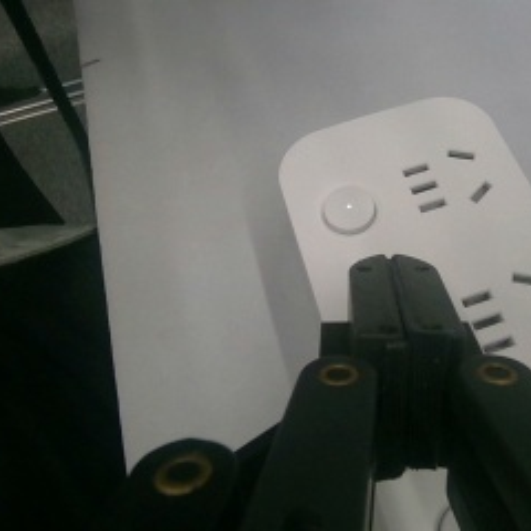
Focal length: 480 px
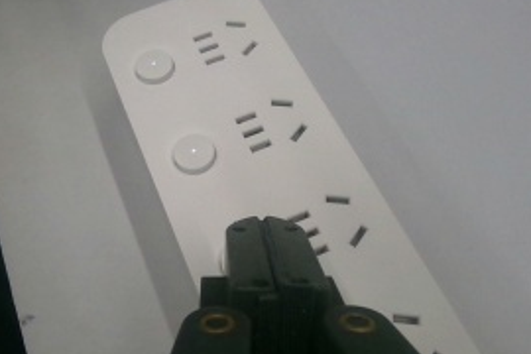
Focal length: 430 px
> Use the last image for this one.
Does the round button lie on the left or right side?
left
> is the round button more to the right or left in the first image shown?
right
